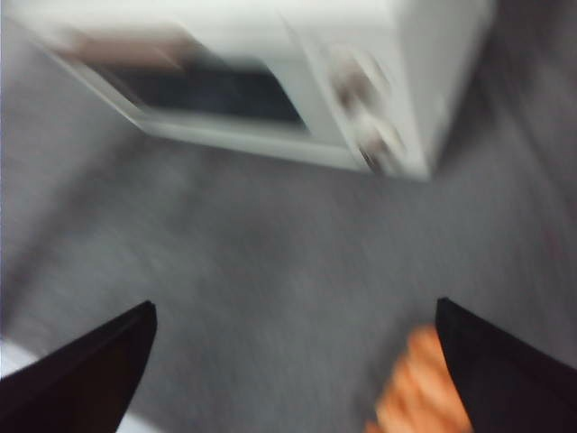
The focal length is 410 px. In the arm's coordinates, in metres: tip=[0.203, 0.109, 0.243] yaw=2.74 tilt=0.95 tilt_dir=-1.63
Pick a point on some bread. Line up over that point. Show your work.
Bread: pixel (418, 390)
Where the gripper would land: (411, 381)
Offset right in the picture ~ 0.003 m
Offset up in the picture ~ -0.005 m
Picture right, in the arm's axes = (cos(yaw), sin(yaw)) = (cos(2.74), sin(2.74)) = (-0.920, 0.391)
Picture up, in the arm's axes = (-sin(yaw), cos(yaw)) = (-0.391, -0.920)
Move = offset right * picture right + offset up * picture up = 0.003 * (-0.920, 0.391) + (-0.005) * (-0.391, -0.920) = (-0.001, 0.006) m
Target = tip + move = (0.203, 0.109) + (-0.001, 0.006) = (0.202, 0.115) m
Distance to move = sqrt((-0.001)**2 + 0.006**2) = 0.006 m
Lined up before moving (within 0.02 m)? 0.006 < 0.02, so yes
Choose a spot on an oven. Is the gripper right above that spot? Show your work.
Oven: pixel (270, 81)
Where the gripper would land: (411, 381)
Offset right in the picture ~ -0.056 m
Offset up in the picture ~ 0.194 m
Picture right, in the arm's axes = (cos(yaw), sin(yaw)) = (cos(2.74), sin(2.74)) = (-0.920, 0.391)
Picture up, in the arm's axes = (-sin(yaw), cos(yaw)) = (-0.391, -0.920)
Move = offset right * picture right + offset up * picture up = -0.056 * (-0.920, 0.391) + 0.194 * (-0.391, -0.920) = (-0.024, -0.200) m
Target = tip + move = (0.203, 0.109) + (-0.024, -0.200) = (0.179, -0.091) m
Distance to move = sqrt((-0.024)**2 + (-0.200)**2) = 0.201 m
Lined up (within 0.02 m)? 0.201 >= 0.02, so no
